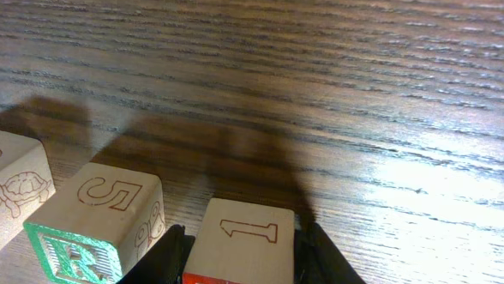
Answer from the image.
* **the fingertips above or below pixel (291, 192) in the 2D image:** below
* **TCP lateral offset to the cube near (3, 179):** left by 74 mm
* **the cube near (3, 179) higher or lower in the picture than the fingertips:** higher
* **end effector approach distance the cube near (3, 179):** 5 mm
